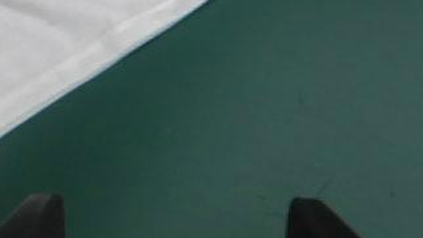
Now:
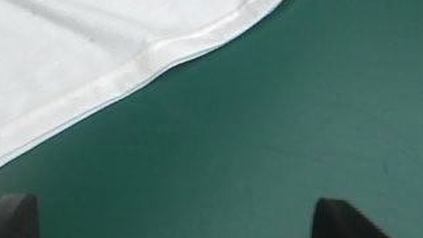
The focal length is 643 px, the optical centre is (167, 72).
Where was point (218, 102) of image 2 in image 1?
[188, 74]
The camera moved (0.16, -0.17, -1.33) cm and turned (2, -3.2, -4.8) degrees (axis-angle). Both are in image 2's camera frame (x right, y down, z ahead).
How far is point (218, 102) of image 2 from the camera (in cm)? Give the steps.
Same point in image 1: (188, 74)
Lens distortion: small
Without the rotation = (188, 74) rotated by (-2, 3.2, 4.8) degrees = (223, 100)
Parallax in x = 223 − 218 = 5 px, too small to triangulate
Estimated depth ≈ 40.9 cm
